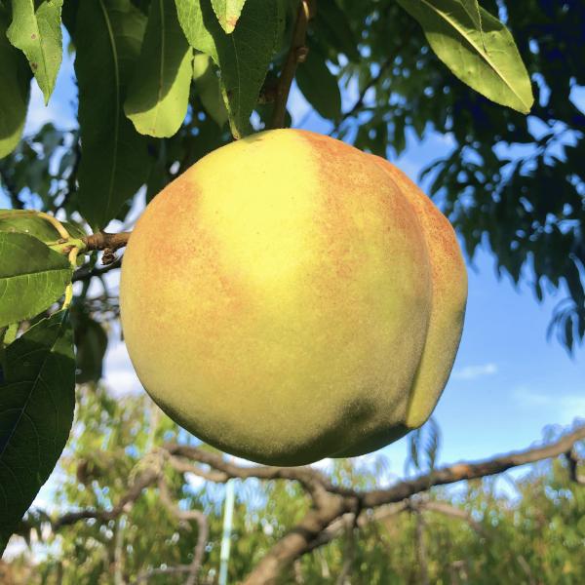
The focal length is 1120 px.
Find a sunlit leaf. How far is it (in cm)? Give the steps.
Pixel: (209, 88)
Opposite edges: (199, 54), (220, 125)
Span in pixels = sqrt((220 - 199)^2 + (125 - 54)^2) = 74 px
True span ≈ 2.2 cm
Distance from the camera = focal length * true span / span in pixels = 1120 * 2.2 / 74 = 33.3 cm
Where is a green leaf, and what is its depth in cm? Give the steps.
Pixel: (320, 85)
Opposite edges: (309, 47), (333, 119)
Span in pixels = sqrt((333 - 309)^2 + (119 - 47)^2) = 76 px
True span ≈ 2.6 cm
Distance from the camera = focal length * true span / span in pixels = 1120 * 2.6 / 76 = 38.3 cm
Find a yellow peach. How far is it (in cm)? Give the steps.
Pixel: (292, 299)
Opposite edges: (123, 264), (459, 334)
Span in pixels = sqrt((459 - 123)^2 + (334 - 264)^2) = 343 px
True span ≈ 7.8 cm
Distance from the camera = focal length * true span / span in pixels = 1120 * 7.8 / 343 = 25.5 cm
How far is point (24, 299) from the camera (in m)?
0.257
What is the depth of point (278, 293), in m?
0.245
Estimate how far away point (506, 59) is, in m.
0.288
